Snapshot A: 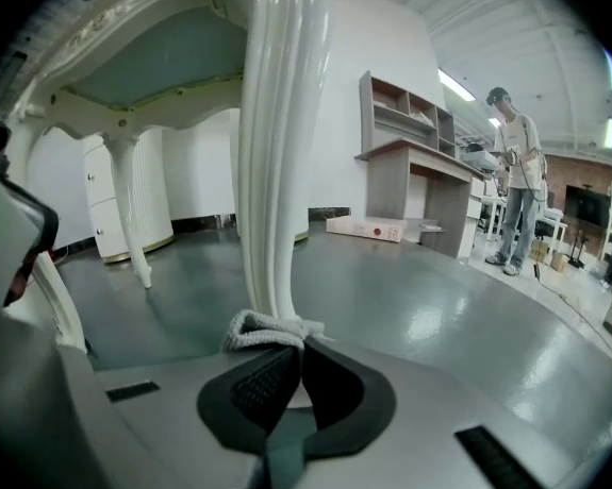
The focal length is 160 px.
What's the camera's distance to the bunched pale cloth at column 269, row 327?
Roughly 9.3cm
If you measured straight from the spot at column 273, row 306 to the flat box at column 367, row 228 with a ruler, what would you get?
Roughly 57.3cm
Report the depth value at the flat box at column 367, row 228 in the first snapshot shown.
Roughly 61.1cm
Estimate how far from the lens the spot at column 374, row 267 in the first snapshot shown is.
Roughly 36.8cm
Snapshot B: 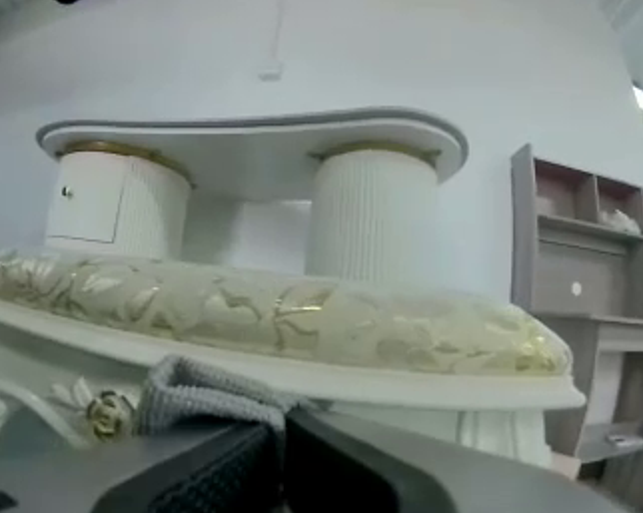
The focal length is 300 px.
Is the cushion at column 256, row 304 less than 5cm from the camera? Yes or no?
No
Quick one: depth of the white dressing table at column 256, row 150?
Roughly 65.8cm
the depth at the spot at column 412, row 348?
Roughly 10.4cm
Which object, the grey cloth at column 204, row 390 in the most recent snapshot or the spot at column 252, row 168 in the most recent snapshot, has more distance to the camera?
The spot at column 252, row 168 in the most recent snapshot
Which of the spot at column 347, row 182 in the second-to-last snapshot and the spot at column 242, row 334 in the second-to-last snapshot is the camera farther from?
The spot at column 347, row 182 in the second-to-last snapshot
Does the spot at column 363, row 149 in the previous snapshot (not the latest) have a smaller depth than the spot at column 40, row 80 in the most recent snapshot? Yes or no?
Yes
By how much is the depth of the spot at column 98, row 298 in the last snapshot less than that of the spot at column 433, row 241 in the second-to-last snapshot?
97.5cm
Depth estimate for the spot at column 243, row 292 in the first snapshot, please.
Roughly 27.4cm
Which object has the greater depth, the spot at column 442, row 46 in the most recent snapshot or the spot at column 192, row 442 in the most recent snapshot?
The spot at column 442, row 46 in the most recent snapshot
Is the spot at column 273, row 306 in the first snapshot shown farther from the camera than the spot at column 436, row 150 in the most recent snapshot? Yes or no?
No
